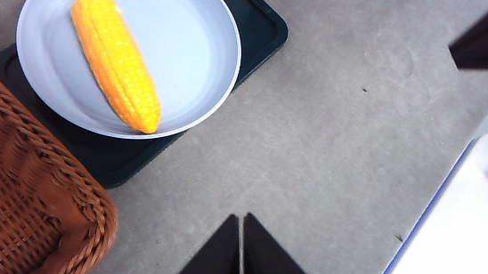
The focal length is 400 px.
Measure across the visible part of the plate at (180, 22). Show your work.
Actual size ≈ 20.4 cm
Edges: (17, 44), (239, 44)
Size in the image = 239 − 17 = 222 px
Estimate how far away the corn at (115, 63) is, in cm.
35.4
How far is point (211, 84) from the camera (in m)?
0.413
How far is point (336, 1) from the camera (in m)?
0.509
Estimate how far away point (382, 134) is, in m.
0.452
